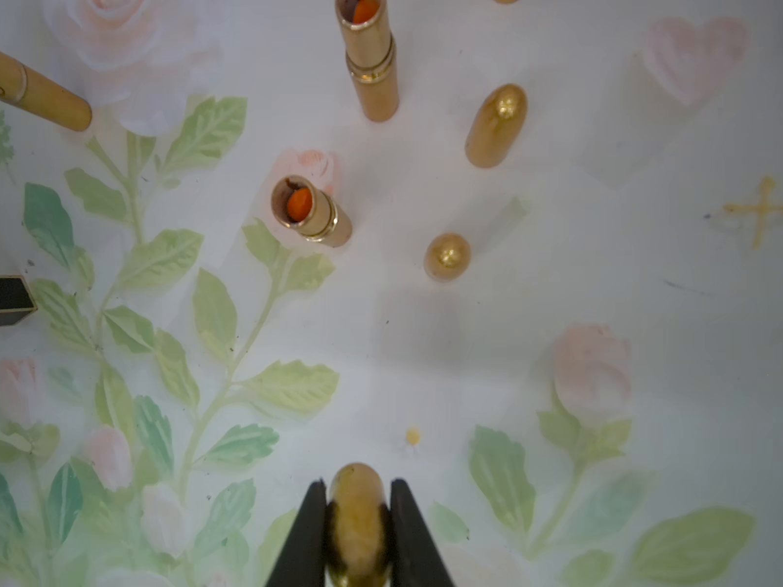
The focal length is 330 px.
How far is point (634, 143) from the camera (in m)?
0.142
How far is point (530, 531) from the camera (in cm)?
16.2
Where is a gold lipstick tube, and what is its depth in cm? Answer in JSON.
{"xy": [370, 50], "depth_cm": 11.5}
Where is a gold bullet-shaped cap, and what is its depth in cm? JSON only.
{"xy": [500, 117], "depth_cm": 12.0}
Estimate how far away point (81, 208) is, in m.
0.196
